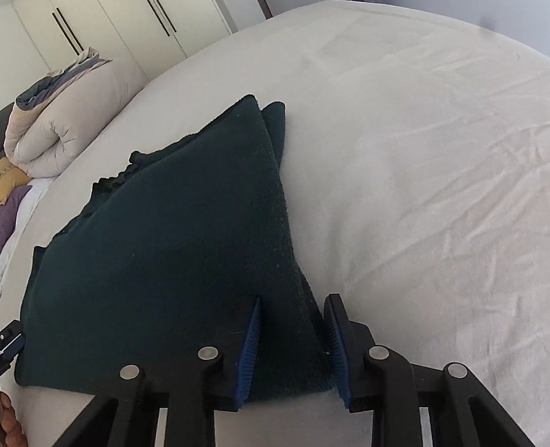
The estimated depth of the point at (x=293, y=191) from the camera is 6.0 in.
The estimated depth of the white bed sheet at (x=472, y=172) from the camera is 4.3 in.
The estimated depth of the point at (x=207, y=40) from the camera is 67.8 in.
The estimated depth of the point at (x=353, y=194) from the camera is 5.2 in.
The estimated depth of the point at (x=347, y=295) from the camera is 4.0 in.
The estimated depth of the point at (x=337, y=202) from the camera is 5.3 in.
